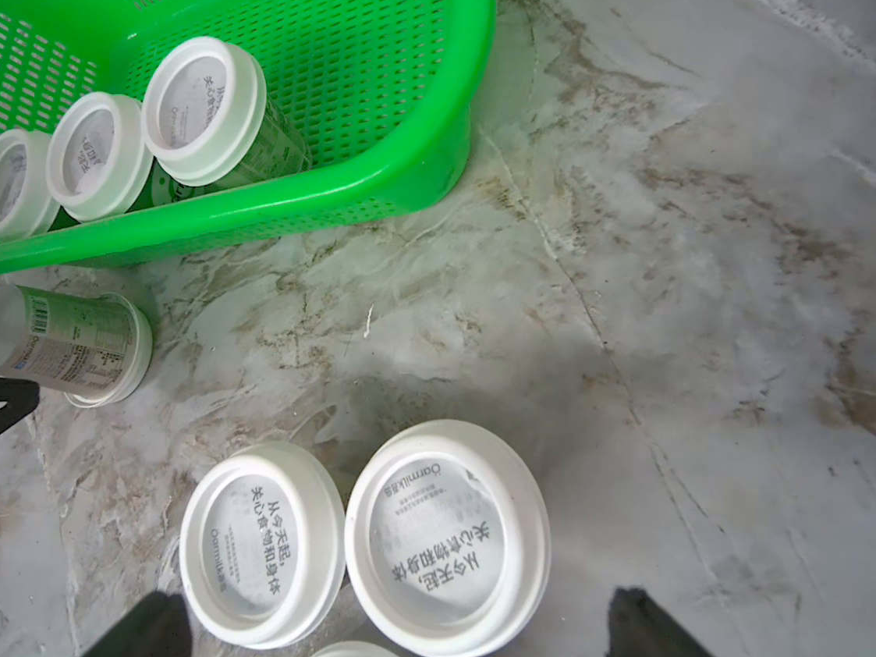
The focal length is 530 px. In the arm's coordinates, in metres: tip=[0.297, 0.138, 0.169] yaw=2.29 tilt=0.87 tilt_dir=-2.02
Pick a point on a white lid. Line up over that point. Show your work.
White lid: at (447, 517)
Where the gripper would land: (506, 568)
Gap right in the image ≈ -0.021 m
Gap up in the image ≈ 0.013 m
Image right, in the arm's axes = (cos(yaw), sin(yaw)) = (cos(2.29), sin(2.29)) = (-0.659, 0.752)
Image up, in the arm's axes = (-sin(yaw), cos(yaw)) = (-0.752, -0.659)
Move = gap right · image right + gap up · image up = -0.021 · (-0.659, 0.752) + 0.013 · (-0.752, -0.659) = (0.004, -0.024) m
New position = tip + move = (0.297, 0.138) + (0.004, -0.024) = (0.301, 0.114) m
Distance to move = √(0.004² + (-0.024)²) = 0.024 m
Lined up before the move (within 0.02 m)? 0.024 ≥ 0.02, so no
